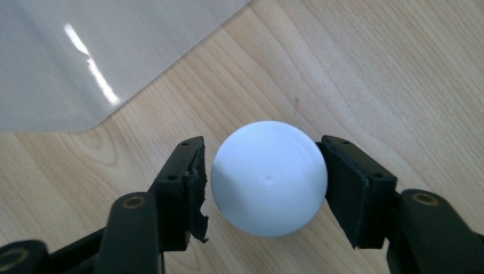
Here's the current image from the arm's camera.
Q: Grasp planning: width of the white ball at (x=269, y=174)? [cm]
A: ~3.9 centimetres
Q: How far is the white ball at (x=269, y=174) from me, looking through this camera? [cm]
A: ~8.3 centimetres
